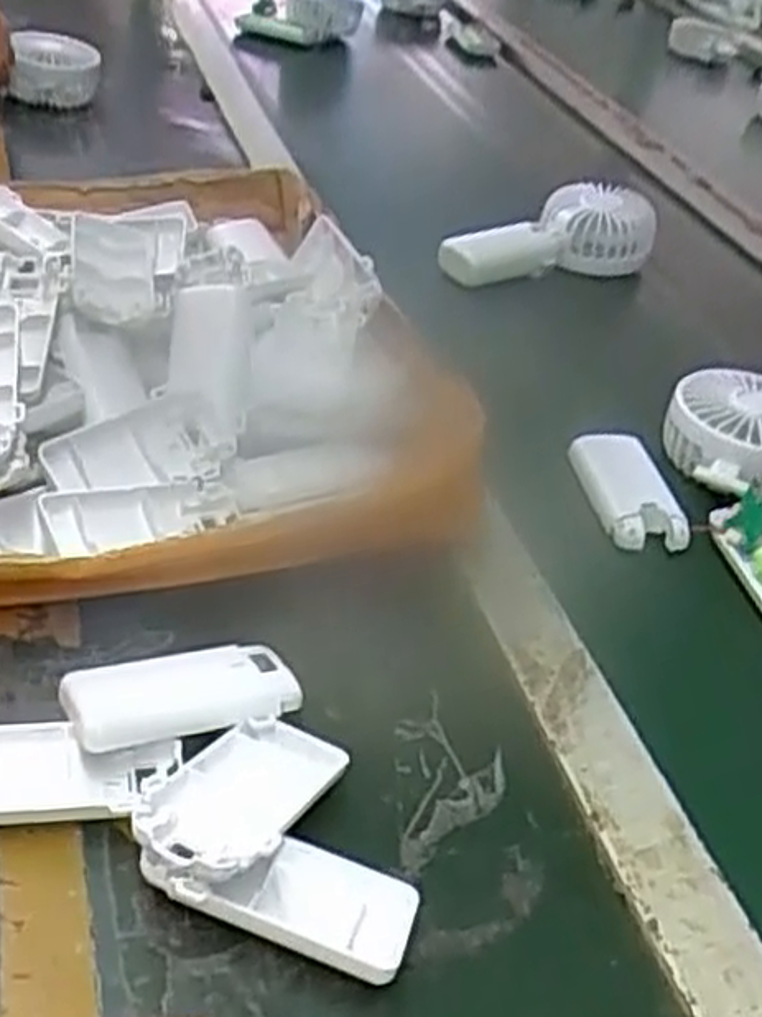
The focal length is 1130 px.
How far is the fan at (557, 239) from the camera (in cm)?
88.1
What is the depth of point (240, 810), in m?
0.410
